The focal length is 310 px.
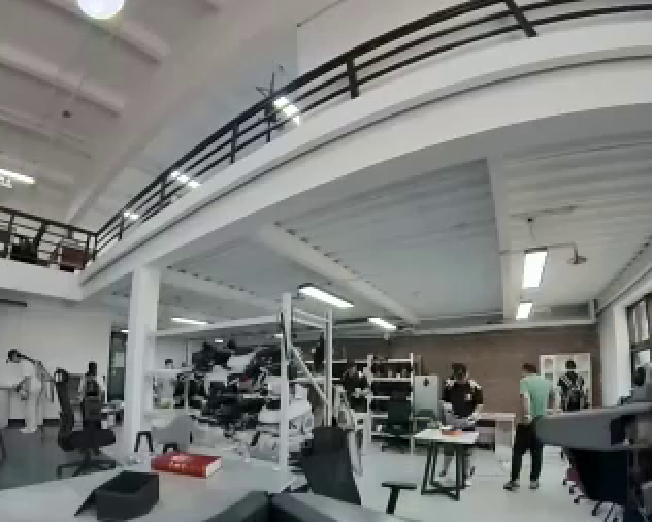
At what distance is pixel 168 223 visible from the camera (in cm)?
298.6

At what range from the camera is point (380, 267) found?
4.214 metres

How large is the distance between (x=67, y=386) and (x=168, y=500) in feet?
8.743

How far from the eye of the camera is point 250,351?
2.426 m

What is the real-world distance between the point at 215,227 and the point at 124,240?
1.770 metres

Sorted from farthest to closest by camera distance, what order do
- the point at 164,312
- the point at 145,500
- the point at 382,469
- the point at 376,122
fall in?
1. the point at 164,312
2. the point at 382,469
3. the point at 376,122
4. the point at 145,500

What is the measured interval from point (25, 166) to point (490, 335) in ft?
37.005

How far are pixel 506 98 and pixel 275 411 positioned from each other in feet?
7.829

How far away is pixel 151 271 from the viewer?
3.327 metres

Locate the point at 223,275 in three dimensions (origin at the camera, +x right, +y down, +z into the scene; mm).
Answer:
(-1505, 179, 4506)

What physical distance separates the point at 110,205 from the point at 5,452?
20.158ft

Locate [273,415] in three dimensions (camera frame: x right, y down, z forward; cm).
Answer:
(-34.2, 104.8, 192.4)

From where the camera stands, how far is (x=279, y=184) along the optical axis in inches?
91.27

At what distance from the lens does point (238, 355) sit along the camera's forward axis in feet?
7.890

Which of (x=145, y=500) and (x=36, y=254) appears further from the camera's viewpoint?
(x=36, y=254)

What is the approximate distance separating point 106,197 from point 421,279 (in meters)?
6.972

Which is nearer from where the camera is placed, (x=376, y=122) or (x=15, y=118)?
(x=376, y=122)

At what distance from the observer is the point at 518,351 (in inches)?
216.80

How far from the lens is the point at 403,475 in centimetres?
379.9

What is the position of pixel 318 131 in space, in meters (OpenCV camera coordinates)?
(-0.033, -0.872, 2.122)

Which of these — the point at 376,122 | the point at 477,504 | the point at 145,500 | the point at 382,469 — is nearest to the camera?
the point at 145,500

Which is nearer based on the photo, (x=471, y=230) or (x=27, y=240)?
(x=471, y=230)

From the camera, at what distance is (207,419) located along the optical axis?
2.152 metres
